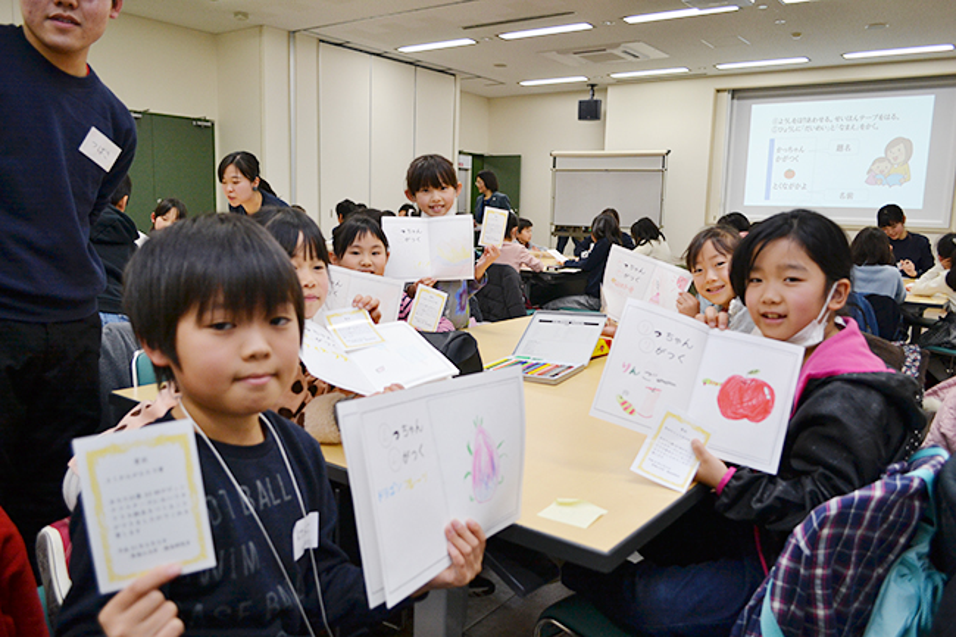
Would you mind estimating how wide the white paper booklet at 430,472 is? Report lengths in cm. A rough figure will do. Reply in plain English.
My estimate is 29 cm.
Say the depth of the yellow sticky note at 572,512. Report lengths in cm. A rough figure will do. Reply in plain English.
Estimated at 126 cm.
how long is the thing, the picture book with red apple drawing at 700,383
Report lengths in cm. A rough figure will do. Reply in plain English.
29 cm, roughly.
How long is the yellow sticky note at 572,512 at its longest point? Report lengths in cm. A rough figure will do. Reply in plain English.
It's 9 cm long.
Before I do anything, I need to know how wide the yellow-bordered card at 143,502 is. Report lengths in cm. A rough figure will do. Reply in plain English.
It's about 11 cm across.
